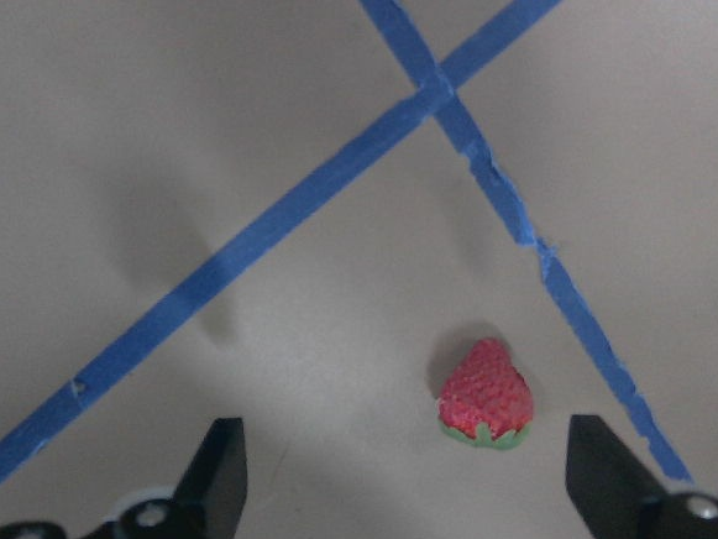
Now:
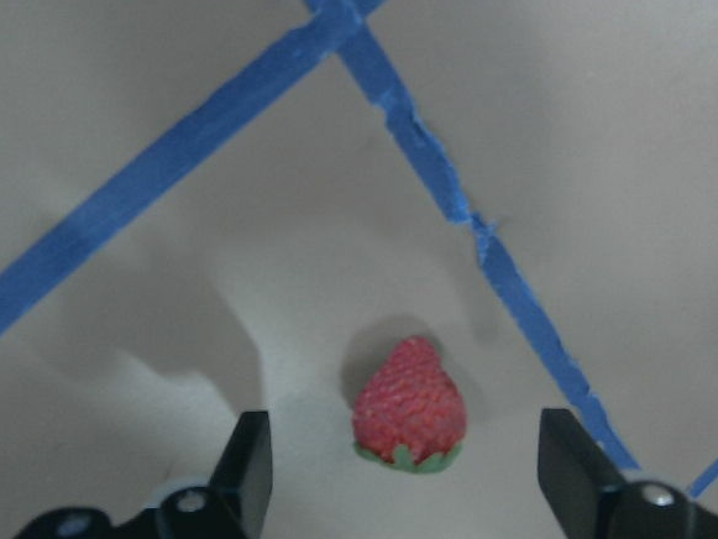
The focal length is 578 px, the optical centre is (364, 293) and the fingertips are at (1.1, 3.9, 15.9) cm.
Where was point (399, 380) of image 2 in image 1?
[479, 371]
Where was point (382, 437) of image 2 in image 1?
[466, 416]
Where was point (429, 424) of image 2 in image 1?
[504, 407]
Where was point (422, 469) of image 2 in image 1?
[498, 443]
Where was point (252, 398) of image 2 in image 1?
[358, 384]
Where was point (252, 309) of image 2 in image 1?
[359, 314]
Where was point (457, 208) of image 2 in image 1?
[525, 234]
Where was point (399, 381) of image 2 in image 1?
[479, 372]
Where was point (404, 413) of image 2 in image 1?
[484, 398]
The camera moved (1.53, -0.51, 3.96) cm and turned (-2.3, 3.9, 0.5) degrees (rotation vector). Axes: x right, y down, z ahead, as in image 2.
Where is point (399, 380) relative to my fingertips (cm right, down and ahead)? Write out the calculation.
Match in image 1: (479, 371)
Lens distortion: small
With the camera's turn undone = (479, 371) rotated by (2.3, -3.9, -0.5) degrees = (439, 346)
Disparity in x = 439 − 399 = 40 px
Pixels from centre = 439 − 364 = 75 px
Depth = (focal length × move right − pixels from centre × move ahead) / disparity = (578 × 1.53 − 75 × 3.96) / 40 = (884.34 − 297) / 40 = 587.34 / 40 = 14.7 cm
Right of the camera = (x − centre x) × depth / focal length = (399 − 364) × 14.7 / 578 = 0.9 cm
Down from the camera = (y − centre y) × depth / focal length = (380 − 293) × 14.7 / 578 = 2.2 cm
Offset = (right, down, depth) − fingertips = (0.9, 2.2, 14.7) − (1.1, 3.9, 15.9) = (-0.2, -1.7, -1.2) cm
Is that point where the fingertips would close? no
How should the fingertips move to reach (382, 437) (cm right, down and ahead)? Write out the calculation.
Match in image 1: (466, 416)
Lens distortion: small
With the camera's turn undone = (466, 416) rotated by (2.3, -3.9, -0.5) degrees = (426, 390)
Disparity in y = 390 − 437 = -47 px
Pixels from centre = 390 − 293 = 97 px
Depth = (focal length × move down − pixels from centre × move ahead) / disparity = (578 × (-0.51) − 97 × 3.96) / (-47) = (-294.78 − 384.12) / (-47) = -678.9 / (-47) = 14.4 cm
Right of the camera = (x − centre x) × depth / focal length = (382 − 364) × 14.4 / 578 = 0.4 cm
Down from the camera = (y − centre y) × depth / focal length = (437 − 293) × 14.4 / 578 = 3.6 cm
Offset = (right, down, depth) − fingertips = (0.4, 3.6, 14.4) − (1.1, 3.9, 15.9) = (-0.7, -0.3, -1.5) cm
Is that point where the fingertips would close? yes
